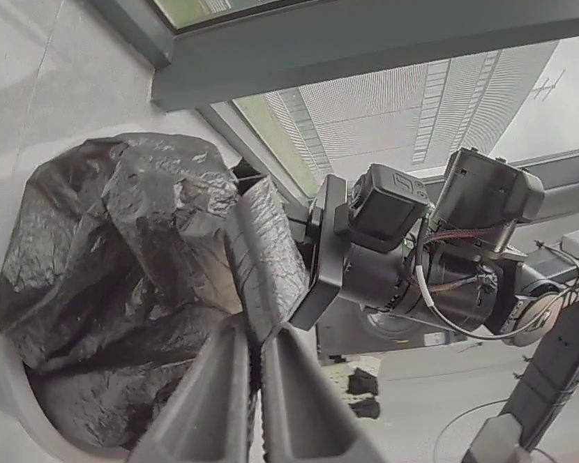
The segment joining the surface at x=501, y=198 and the surface at x=324, y=40 has a length of 18.1 inches.
From the camera's viewpoint, the closer of the surface at x=455, y=226 and the surface at x=176, y=11 is the surface at x=455, y=226.
The estimated depth of the surface at x=324, y=40 from the camera is 21.7 inches.
The camera is separated from the surface at x=501, y=198 by 8.4 inches.
From the lens, the surface at x=404, y=265 is about 9.0 inches away.
The camera is separated from the surface at x=516, y=267 by 9.6 inches.
The surface at x=176, y=11 and the surface at x=480, y=195 sit about 24.8 inches from each other.
